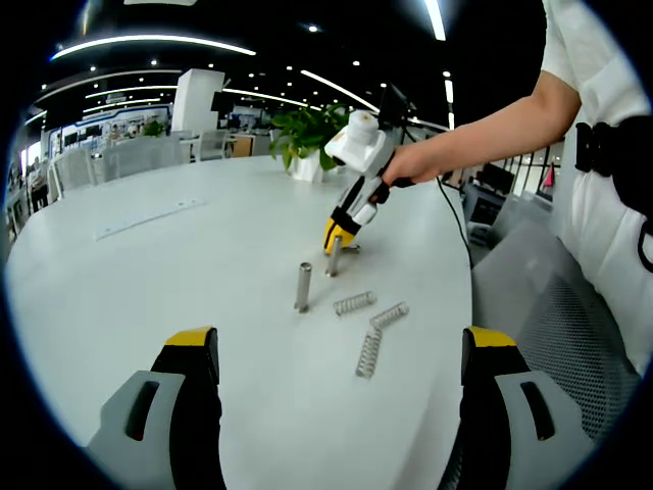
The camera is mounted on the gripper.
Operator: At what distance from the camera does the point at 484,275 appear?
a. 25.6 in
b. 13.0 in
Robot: b
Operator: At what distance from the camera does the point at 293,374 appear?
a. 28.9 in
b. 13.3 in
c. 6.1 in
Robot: c
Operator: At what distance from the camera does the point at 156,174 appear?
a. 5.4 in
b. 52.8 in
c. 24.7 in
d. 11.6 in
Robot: c
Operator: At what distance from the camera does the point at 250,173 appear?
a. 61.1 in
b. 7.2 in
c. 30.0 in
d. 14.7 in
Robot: c
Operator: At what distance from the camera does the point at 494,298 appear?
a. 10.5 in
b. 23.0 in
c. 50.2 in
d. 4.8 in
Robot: a
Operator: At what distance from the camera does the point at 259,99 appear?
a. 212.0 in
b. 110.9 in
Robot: a
